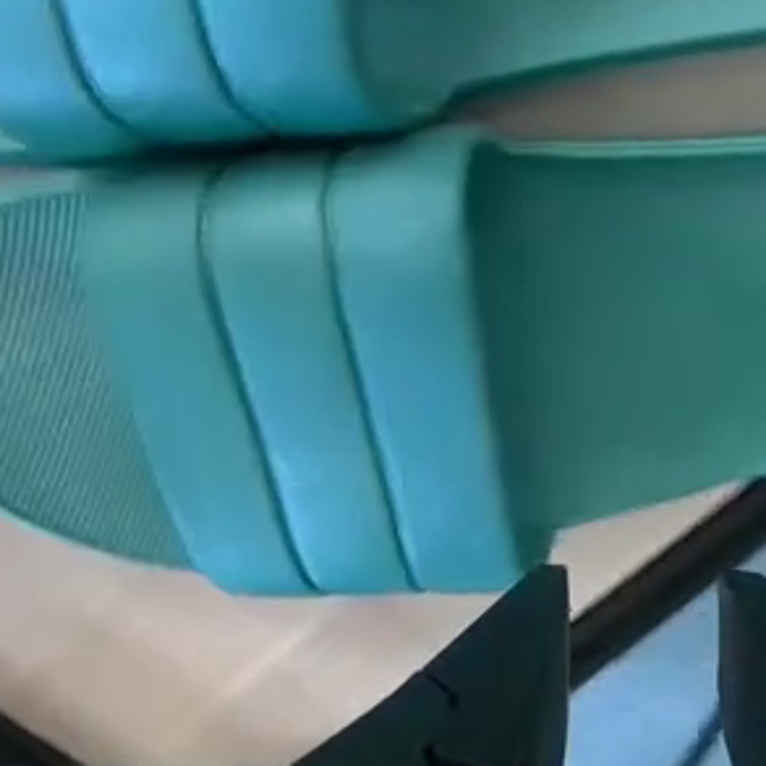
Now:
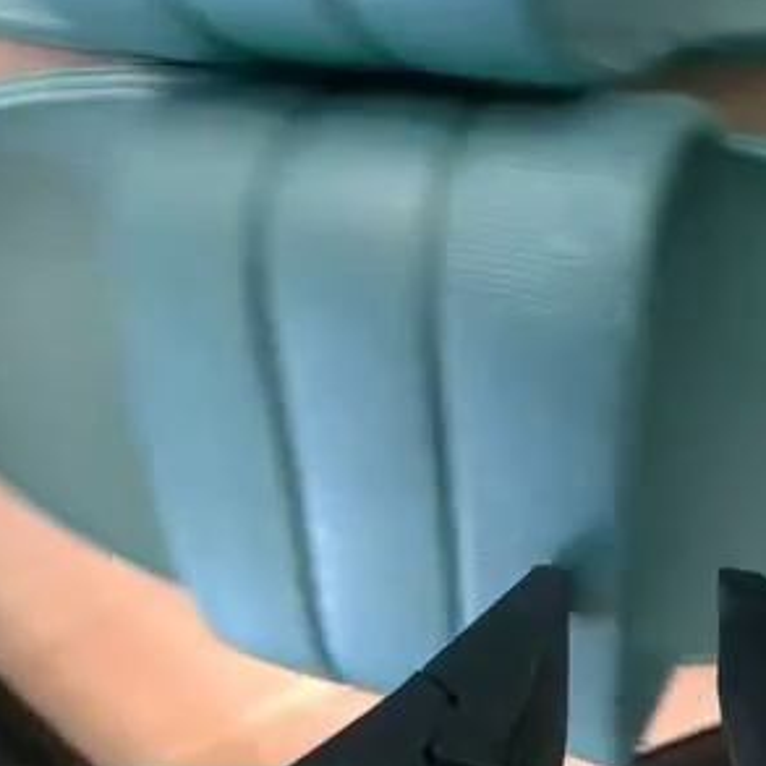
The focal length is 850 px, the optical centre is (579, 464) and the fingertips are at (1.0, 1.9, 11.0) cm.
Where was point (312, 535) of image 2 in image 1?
[279, 482]
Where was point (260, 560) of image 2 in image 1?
[243, 511]
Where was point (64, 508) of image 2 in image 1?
[61, 523]
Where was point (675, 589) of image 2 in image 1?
[545, 469]
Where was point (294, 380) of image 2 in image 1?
[246, 372]
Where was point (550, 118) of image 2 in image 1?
[387, 152]
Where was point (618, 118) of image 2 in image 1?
[428, 144]
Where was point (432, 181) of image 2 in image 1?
[322, 208]
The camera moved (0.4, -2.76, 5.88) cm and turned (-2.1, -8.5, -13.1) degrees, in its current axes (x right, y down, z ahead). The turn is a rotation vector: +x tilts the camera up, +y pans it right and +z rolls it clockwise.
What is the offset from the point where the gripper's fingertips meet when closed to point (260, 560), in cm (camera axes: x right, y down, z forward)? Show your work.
Match in image 1: (243, 511)
Lens distortion: small
Corrected for the turn = (243, 511) rotated by (2.1, 8.5, 13.1) degrees = (382, 419)
Disparity in y = 419 − 560 = -141 px
Pixels from centre = 419 − 464 = -45 px
Depth = (focal length × move down − pixels from centre × move ahead) ÷ disparity = (850 × (-2.76) − (-45) × 5.88) ÷ (-141) = (-2346 − (-264.6)) ÷ (-141) = -2081.4 ÷ (-141) = 14.8 cm
Right of the camera = (x − centre x) × depth ÷ focal length = (260 − 579) × 14.8 ÷ 850 = -5.6 cm
Down from the camera = (y − centre y) × depth ÷ focal length = (560 − 464) × 14.8 ÷ 850 = 1.7 cm
From the fingertips = (right, down, depth) − fingertips = (-5.6, 1.7, 14.8) − (1.0, 1.9, 11.0) = (-6.6, -0.2, 3.8) cm
Would the fingertips close on that exact spot? no
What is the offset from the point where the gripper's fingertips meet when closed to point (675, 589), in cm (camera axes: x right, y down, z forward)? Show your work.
Match in image 1: (545, 469)
Lens distortion: small
Corrected for the turn = (545, 469) rotated by (2.1, 8.5, 13.1) degrees = (674, 445)
Disparity in y = 445 − 589 = -144 px
Pixels from centre = 445 − 464 = -19 px
Depth = (focal length × move down − pixels from centre × move ahead) ÷ disparity = (850 × (-2.76) − (-19) × 5.88) ÷ (-144) = (-2346 − (-111.72)) ÷ (-144) = -2234.28 ÷ (-144) = 15.5 cm
Right of the camera = (x − centre x) × depth ÷ focal length = (675 − 579) × 15.5 ÷ 850 = 1.8 cm
Down from the camera = (y − centre y) × depth ÷ focal length = (589 − 464) × 15.5 ÷ 850 = 2.3 cm
From the fingertips = (right, down, depth) − fingertips = (1.8, 2.3, 15.5) − (1.0, 1.9, 11.0) = (0.8, 0.4, 4.5) cm
Would the fingertips close on that exact spot? no
